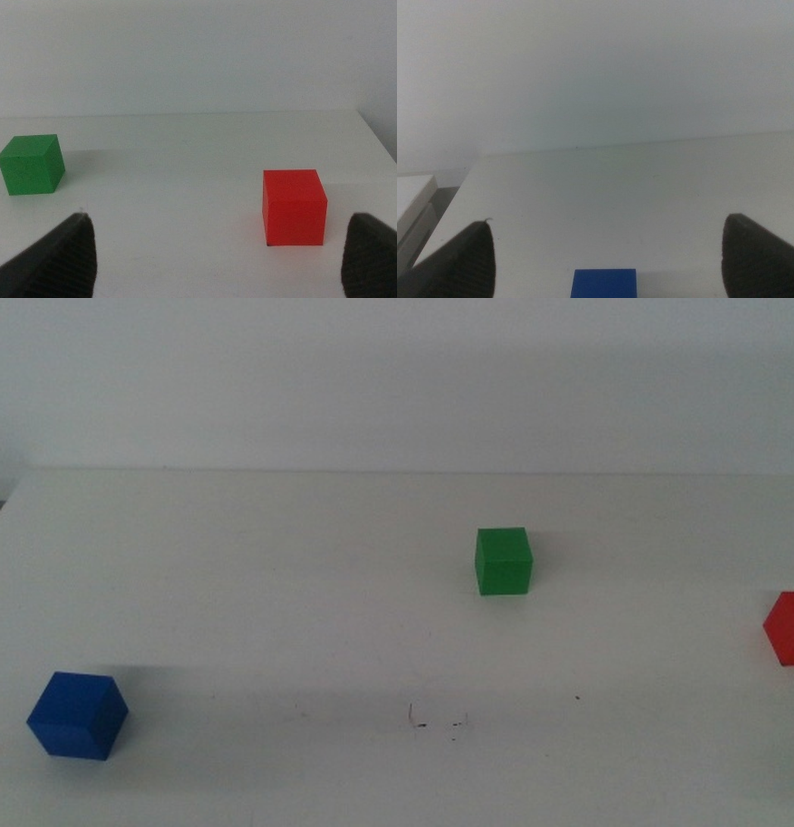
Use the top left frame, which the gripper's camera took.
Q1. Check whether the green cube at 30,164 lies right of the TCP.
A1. No.

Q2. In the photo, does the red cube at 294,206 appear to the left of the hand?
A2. No.

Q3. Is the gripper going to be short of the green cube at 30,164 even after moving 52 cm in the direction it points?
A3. No.

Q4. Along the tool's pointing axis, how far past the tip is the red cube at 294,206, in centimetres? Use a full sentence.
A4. For the fingertips to be even with the red cube at 294,206, the arm must advance 20.7 cm.

